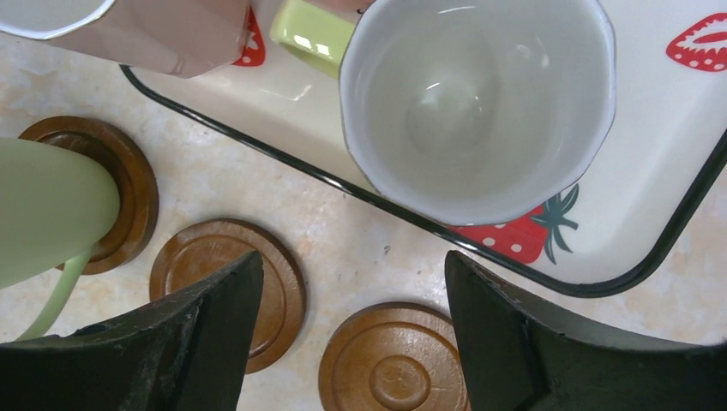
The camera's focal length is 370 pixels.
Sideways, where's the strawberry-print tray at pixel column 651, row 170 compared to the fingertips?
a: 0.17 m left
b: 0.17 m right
b
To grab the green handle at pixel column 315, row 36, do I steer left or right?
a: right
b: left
b
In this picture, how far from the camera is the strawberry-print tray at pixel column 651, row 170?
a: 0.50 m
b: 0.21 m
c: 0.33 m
b
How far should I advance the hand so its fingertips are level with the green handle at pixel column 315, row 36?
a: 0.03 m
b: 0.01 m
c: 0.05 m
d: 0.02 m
c
